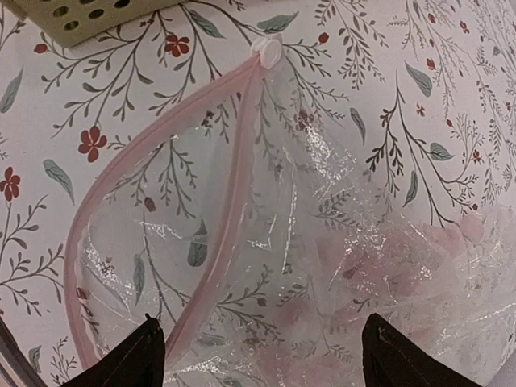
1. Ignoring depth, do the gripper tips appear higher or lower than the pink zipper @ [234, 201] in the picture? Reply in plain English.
The gripper tips are lower in the picture.
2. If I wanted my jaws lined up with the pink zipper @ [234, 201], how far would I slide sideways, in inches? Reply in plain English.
The lateral offset of the pink zipper @ [234, 201] from the gripper fingertips is 0.6 inches left.
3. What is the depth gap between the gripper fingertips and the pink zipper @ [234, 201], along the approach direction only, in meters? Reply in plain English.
Counting only the direction the gripper points, the pink zipper @ [234, 201] is ahead of the jaw tips by 0.071 meters.
